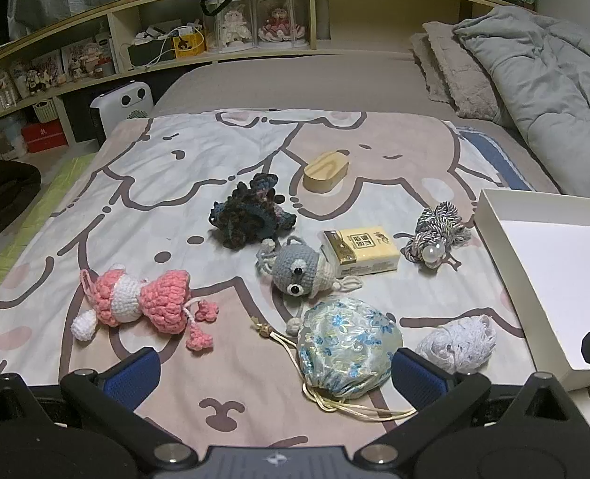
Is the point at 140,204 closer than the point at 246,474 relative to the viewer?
No

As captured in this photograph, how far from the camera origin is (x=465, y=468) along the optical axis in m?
0.048

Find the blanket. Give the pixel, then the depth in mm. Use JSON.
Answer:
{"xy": [164, 209], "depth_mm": 451}

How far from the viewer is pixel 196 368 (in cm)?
27.5

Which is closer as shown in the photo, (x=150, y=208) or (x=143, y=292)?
(x=143, y=292)

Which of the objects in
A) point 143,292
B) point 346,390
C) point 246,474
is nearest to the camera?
point 246,474

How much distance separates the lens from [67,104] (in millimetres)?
1158

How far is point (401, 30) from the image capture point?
3.914 feet

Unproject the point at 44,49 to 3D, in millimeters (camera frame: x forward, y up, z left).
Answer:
(1102, 897, 1100)

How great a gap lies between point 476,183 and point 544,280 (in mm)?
201

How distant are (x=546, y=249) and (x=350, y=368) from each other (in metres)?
0.342

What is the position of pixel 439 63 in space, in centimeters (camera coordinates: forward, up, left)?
(83.9, 50.4, -40.9)

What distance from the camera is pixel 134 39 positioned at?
110.6cm

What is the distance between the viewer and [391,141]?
60.2cm

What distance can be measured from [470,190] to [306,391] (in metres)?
0.399

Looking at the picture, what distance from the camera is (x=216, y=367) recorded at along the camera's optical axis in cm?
27.8

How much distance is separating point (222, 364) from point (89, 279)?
0.185 m

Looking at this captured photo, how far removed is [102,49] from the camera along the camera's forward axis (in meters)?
1.081

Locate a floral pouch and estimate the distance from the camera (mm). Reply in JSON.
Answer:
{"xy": [347, 352], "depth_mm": 267}
